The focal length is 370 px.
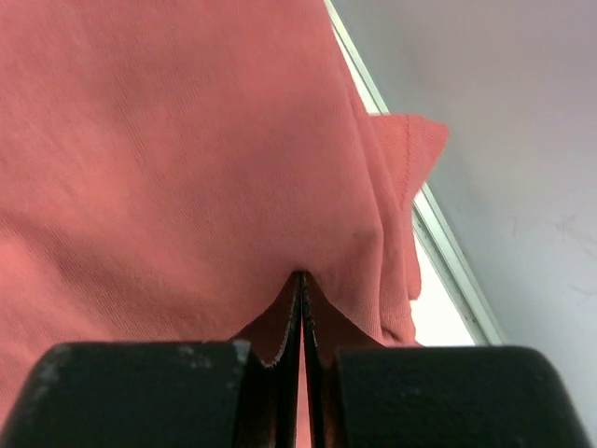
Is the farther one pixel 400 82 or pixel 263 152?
pixel 400 82

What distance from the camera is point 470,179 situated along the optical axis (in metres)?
0.236

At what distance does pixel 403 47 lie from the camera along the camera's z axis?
0.207 meters

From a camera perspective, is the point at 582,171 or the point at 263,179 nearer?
the point at 263,179

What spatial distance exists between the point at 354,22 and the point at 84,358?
242 mm

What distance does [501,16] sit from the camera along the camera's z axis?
14.8 cm

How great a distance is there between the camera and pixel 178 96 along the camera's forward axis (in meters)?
0.118

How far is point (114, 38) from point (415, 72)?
163mm

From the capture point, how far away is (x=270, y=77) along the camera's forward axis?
0.122 metres

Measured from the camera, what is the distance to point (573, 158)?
164mm

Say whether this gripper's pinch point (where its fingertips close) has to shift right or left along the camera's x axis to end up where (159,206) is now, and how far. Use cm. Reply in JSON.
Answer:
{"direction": "left", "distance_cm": 4.8}

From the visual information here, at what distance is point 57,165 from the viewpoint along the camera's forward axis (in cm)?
11.4

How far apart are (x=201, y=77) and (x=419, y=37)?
13.1cm

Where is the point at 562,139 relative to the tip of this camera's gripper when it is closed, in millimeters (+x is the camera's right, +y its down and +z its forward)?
(116, -58, 13)

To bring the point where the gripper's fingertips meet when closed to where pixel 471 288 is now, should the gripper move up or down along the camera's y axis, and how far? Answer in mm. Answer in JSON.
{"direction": "down", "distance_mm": 29}

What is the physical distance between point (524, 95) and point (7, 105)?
0.644 feet

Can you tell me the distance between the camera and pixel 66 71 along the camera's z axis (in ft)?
0.360

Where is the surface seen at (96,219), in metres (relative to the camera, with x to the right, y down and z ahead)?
(-0.068, -0.003, 0.118)

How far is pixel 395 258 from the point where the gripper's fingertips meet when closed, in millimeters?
39

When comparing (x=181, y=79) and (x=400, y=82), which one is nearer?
(x=181, y=79)

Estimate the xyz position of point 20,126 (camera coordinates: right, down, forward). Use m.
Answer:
(-0.086, -0.031, 0.109)

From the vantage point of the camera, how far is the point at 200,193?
0.410ft

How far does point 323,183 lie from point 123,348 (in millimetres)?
102

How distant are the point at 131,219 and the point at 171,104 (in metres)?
0.040

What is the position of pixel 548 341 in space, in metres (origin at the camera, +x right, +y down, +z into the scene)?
(0.191, 0.087, 0.285)

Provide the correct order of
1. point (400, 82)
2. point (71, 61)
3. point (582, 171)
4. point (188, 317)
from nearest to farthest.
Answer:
1. point (71, 61)
2. point (188, 317)
3. point (582, 171)
4. point (400, 82)

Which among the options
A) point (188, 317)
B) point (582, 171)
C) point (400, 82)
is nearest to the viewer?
point (188, 317)
